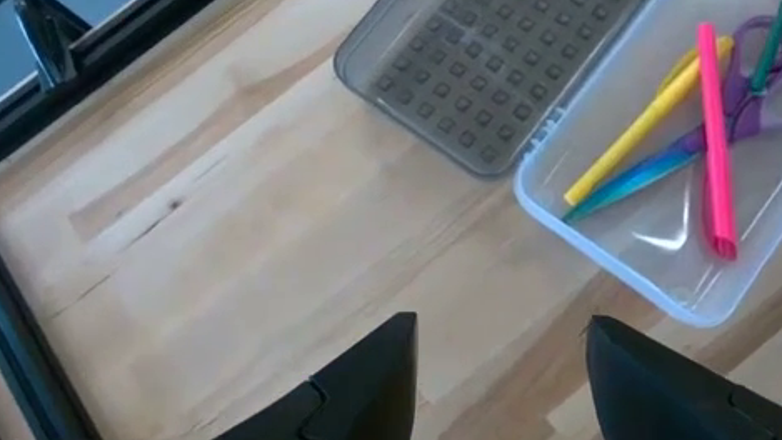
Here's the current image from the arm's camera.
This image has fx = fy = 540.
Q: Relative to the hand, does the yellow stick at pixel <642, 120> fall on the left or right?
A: Right.
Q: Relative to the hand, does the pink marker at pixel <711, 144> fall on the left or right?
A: Right.
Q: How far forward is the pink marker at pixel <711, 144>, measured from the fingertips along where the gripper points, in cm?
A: Around 21.2 centimeters.
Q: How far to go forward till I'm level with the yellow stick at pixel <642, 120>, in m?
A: Around 0.226 meters.
